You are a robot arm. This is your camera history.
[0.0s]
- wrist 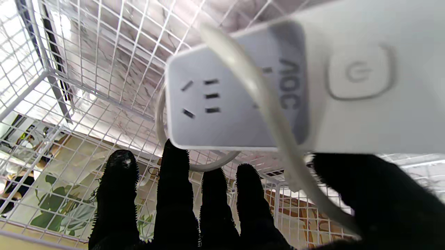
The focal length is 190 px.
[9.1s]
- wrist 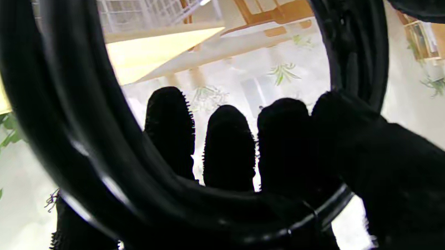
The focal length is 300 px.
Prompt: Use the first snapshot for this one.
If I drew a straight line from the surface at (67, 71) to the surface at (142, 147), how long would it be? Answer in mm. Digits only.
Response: 204

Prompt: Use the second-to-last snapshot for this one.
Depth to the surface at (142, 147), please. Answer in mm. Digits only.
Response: 395

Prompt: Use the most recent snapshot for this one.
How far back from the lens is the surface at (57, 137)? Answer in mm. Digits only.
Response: 63

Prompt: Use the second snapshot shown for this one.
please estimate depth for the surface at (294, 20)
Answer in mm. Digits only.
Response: 795

